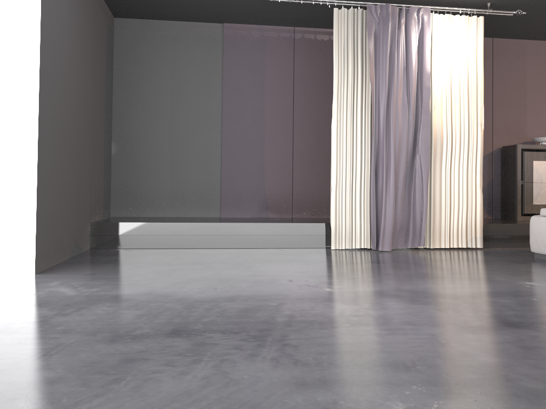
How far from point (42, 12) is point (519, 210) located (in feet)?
20.5

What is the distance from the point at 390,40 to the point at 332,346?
431cm

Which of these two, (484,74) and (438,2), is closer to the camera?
(438,2)

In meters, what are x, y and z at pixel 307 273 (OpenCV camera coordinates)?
(0.29, 0.76, 3.89)

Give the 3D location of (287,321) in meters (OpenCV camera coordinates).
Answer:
(0.07, 0.73, 2.45)

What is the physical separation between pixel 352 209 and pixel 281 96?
2049 mm

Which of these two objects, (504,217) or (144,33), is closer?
(144,33)

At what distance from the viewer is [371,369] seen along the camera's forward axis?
1.80m

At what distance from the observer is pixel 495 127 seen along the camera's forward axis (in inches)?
276

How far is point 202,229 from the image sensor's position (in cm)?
547

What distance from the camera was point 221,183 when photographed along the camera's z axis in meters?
6.53

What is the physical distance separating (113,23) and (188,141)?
73.8 inches

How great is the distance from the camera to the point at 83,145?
5.00 metres

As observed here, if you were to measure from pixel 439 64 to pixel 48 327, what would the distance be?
5.07 m

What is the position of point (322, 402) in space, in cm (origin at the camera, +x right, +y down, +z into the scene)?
(16, 71, 152)

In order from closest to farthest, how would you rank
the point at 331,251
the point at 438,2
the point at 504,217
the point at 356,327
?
1. the point at 356,327
2. the point at 331,251
3. the point at 438,2
4. the point at 504,217

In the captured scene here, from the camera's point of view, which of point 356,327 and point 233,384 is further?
point 356,327

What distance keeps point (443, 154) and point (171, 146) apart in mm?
3525

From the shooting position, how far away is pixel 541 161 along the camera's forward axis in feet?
21.8

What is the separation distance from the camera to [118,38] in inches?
252

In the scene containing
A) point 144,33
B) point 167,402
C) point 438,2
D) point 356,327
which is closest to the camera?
point 167,402

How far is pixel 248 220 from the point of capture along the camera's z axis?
5909mm

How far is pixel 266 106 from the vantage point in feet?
21.7
